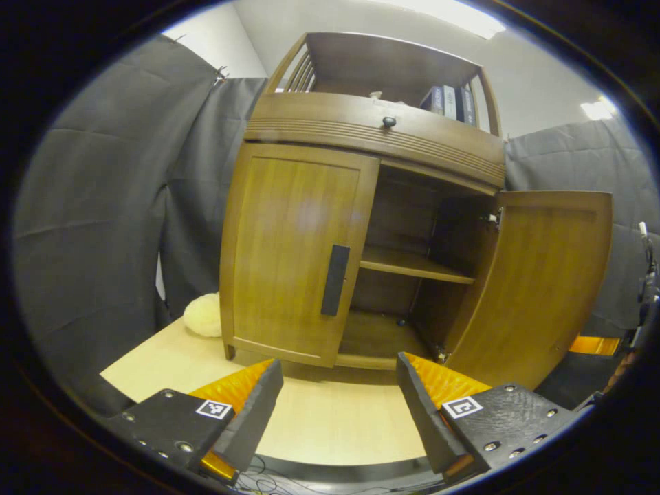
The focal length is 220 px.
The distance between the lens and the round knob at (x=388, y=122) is 366 mm.
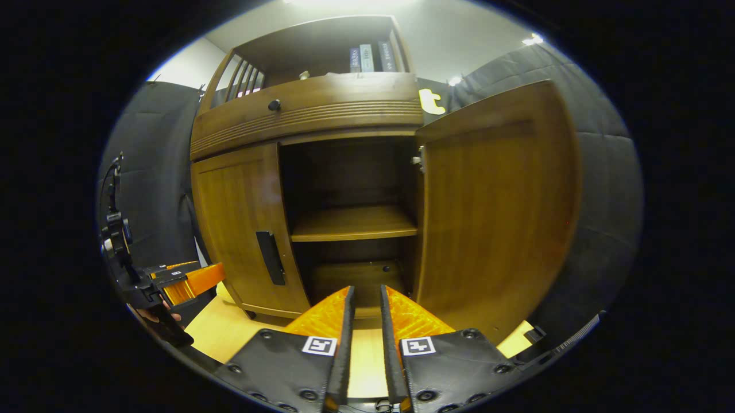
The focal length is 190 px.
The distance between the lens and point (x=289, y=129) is 283 mm.
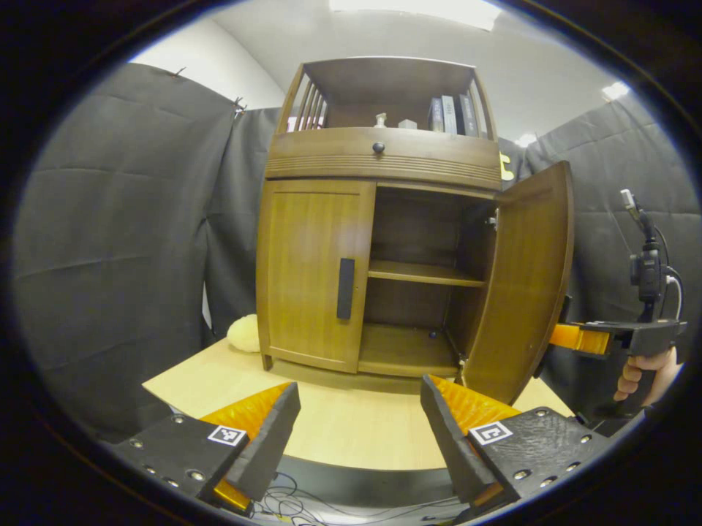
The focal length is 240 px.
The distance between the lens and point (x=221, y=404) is 463 mm.
